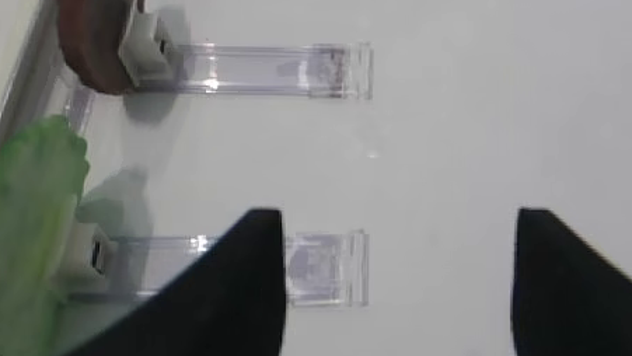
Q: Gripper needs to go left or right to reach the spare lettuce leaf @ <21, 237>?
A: left
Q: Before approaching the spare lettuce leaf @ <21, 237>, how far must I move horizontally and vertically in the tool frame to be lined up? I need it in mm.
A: left: 155, then down: 85
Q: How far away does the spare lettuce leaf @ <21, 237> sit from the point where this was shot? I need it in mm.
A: 284
